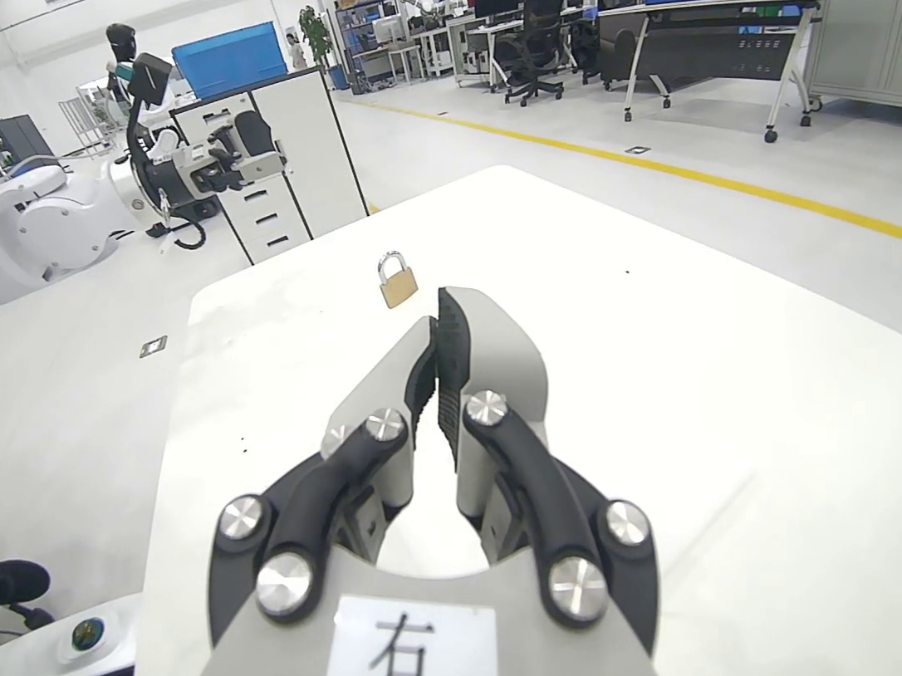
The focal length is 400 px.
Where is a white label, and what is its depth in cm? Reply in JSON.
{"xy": [393, 649], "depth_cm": 4.8}
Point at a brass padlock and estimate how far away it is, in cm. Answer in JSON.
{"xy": [397, 287], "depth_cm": 46.2}
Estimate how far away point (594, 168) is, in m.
2.291
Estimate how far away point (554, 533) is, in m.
0.062
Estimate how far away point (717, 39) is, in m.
2.192
